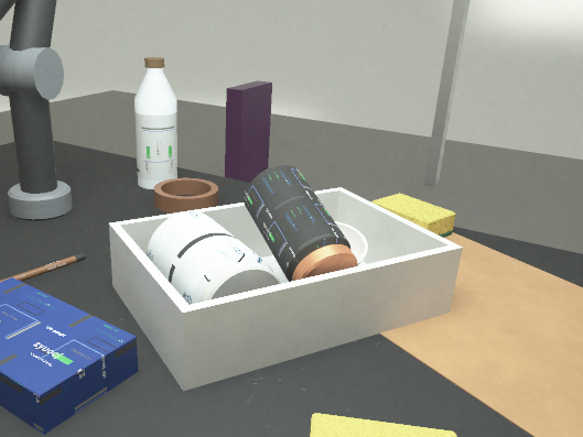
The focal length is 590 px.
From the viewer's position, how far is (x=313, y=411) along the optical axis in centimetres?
47.0

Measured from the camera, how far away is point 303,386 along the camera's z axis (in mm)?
497

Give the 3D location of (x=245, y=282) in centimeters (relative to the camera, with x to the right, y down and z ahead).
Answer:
(-4.0, 5.5, 50.6)

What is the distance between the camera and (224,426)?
0.444 meters

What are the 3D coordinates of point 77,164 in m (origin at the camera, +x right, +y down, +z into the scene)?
(-0.386, -0.097, 1.039)

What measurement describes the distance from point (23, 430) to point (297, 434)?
20.5cm

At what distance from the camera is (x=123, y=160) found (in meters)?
1.080

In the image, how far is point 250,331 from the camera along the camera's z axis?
0.494 m

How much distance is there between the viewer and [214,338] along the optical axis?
475 millimetres

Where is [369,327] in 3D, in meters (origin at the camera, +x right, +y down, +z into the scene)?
(0.074, 0.105, 0.573)

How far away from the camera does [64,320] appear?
0.495 metres

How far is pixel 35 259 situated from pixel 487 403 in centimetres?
51.1

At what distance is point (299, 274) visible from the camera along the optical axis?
530 mm

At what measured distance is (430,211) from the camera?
818 mm
